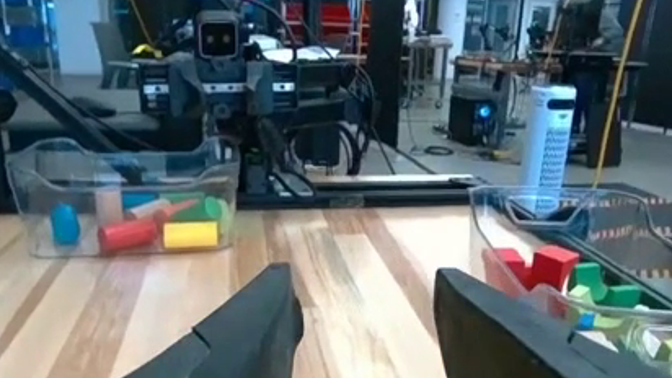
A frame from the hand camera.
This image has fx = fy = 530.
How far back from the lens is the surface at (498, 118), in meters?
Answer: 4.744 meters
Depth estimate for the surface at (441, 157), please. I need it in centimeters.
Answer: 436.8 centimeters
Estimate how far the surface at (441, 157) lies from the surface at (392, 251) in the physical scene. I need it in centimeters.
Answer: 382.4 centimeters
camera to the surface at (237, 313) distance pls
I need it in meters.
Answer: 0.081 meters
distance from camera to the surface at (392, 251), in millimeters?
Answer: 639 millimeters
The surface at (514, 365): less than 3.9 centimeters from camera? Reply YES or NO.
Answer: NO
